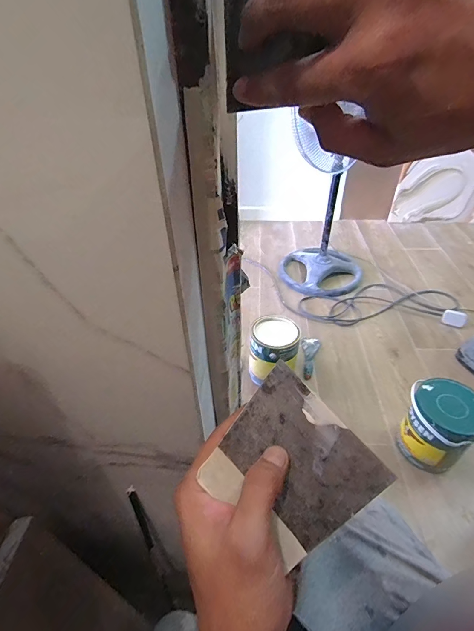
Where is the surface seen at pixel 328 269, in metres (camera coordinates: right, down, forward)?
(0.444, -0.224, 1.629)

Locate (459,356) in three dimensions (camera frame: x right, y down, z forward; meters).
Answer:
(0.823, 0.152, 1.240)

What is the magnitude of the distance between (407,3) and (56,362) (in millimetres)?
299

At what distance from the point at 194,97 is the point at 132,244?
0.10 metres

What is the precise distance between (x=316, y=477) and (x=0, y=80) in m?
0.31

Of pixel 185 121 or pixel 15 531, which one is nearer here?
pixel 185 121

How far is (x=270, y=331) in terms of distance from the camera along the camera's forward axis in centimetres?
109.7

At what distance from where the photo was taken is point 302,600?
0.50m

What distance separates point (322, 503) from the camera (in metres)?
0.22

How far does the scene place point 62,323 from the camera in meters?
0.24

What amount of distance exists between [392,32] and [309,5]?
0.132ft

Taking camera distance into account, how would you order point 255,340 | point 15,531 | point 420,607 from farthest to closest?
1. point 255,340
2. point 420,607
3. point 15,531

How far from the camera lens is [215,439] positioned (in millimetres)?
235

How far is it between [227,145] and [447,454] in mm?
967

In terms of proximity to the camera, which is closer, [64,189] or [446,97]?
[446,97]

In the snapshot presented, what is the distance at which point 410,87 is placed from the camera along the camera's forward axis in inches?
6.11

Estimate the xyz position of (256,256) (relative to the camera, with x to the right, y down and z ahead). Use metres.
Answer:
(0.107, -0.319, 1.815)

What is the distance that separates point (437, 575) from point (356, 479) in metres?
0.42

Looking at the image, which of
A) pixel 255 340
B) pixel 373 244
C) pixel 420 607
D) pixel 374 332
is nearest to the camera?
pixel 420 607

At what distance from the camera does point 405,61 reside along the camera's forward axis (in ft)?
0.48

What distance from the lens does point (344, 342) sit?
4.407 ft

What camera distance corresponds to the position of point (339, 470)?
9.10 inches

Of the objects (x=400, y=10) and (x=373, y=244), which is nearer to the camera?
(x=400, y=10)
